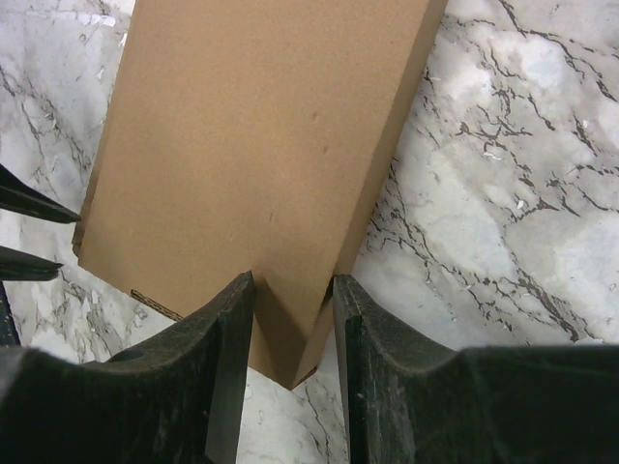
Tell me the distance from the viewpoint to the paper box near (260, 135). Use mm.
151
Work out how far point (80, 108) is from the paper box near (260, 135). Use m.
0.16
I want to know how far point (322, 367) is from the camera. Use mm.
175
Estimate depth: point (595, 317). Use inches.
5
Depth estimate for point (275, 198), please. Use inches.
6
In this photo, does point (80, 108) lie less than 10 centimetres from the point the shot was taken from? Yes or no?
No.
